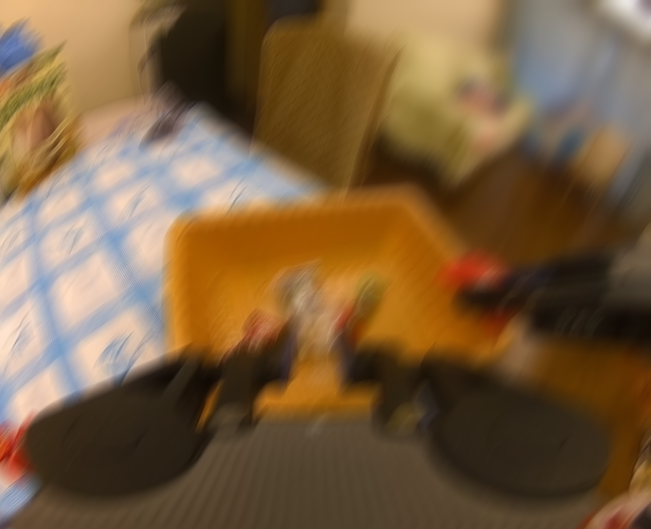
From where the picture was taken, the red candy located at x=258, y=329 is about twenty-six centimetres away.
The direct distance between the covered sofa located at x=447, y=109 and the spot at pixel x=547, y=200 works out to one hundred fifty centimetres.
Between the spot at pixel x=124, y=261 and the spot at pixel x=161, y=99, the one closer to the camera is the spot at pixel x=124, y=261.
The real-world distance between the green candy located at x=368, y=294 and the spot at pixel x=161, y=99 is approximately fifty-four centimetres.
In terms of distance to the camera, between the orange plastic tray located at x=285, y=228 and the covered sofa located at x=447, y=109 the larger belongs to the covered sofa.
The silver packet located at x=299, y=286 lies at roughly twenty-nine centimetres from the camera.
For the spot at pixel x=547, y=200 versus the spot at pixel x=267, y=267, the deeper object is the spot at pixel x=547, y=200.
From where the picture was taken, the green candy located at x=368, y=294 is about thirty-one centimetres away.
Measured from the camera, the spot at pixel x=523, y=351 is one hundred fifteen centimetres away.
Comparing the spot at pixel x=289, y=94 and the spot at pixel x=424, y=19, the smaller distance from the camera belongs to the spot at pixel x=289, y=94.
